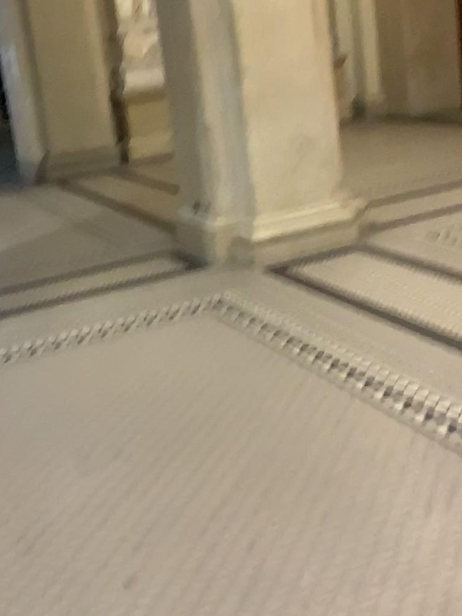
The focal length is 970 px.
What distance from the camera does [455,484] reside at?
122 inches

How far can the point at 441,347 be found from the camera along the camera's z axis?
4.22 meters

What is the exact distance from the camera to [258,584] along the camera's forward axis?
268 cm

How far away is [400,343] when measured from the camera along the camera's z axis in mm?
4316

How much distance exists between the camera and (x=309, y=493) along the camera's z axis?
3.12 meters

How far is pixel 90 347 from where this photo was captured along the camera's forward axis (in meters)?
4.65

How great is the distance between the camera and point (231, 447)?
3483mm

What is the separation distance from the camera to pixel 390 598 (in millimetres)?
2579

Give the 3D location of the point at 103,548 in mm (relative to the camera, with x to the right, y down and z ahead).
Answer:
(-377, 704, 2920)

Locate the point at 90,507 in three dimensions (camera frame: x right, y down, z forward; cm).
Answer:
(-45, 64, 317)

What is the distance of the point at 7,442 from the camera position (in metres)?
3.72
